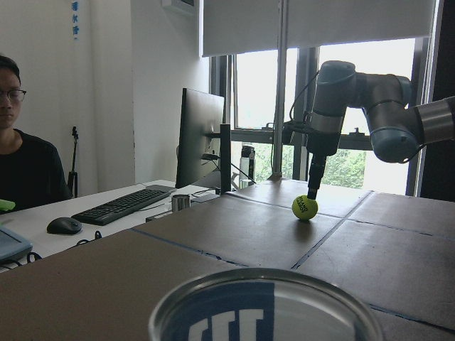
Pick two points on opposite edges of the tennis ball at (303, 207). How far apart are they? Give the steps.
Actual size: about 6.5 cm
Opposite edges: (293, 202), (316, 213)
Size in the image = sqrt((316 - 293)^2 + (213 - 202)^2) = 25 px
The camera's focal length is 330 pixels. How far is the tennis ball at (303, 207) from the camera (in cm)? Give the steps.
Depth = focal length * actual size / size in the image = 330 * 6.5 / 25 = 85.8 cm
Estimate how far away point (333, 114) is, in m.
0.698
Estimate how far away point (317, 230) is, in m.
0.804
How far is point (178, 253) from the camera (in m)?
0.660
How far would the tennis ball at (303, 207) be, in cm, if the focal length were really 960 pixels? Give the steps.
Depth = focal length * actual size / size in the image = 960 * 6.5 / 25 = 249.6 cm
